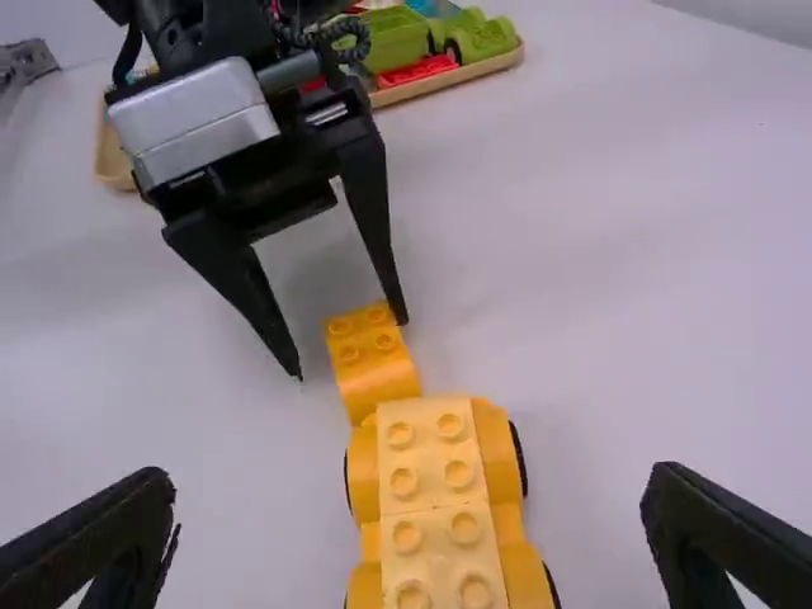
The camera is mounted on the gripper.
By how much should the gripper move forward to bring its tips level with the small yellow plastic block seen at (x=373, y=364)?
0.105 meters.
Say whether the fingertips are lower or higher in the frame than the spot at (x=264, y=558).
Higher.
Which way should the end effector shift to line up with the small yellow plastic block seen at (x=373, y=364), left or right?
Left.
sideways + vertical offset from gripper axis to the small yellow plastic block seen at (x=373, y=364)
0.015 meters to the left; 0.037 meters down.
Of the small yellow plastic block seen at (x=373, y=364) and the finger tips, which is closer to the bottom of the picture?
The finger tips.
